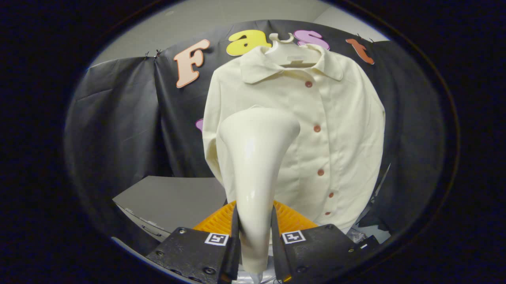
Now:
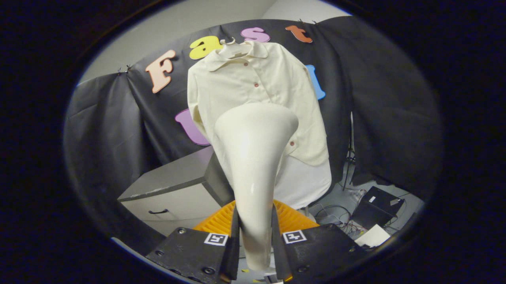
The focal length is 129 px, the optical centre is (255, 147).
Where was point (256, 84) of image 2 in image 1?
[317, 127]
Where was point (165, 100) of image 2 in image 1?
[189, 99]
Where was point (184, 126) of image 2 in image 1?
[203, 135]
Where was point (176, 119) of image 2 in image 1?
[197, 125]
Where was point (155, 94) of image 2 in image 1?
[178, 89]
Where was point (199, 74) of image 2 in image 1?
[227, 83]
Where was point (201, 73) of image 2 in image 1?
[230, 82]
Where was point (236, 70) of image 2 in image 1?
[290, 90]
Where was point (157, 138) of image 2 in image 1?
[171, 141]
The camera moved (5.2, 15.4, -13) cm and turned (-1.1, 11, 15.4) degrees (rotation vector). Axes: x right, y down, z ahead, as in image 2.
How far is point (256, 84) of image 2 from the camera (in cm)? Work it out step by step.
Match in image 1: (317, 127)
Lens distortion: too large to triangulate
Depth: about 36.2 cm
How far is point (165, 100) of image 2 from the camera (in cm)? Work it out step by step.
Match in image 1: (189, 99)
Lens distortion: too large to triangulate
Depth: about 60.5 cm
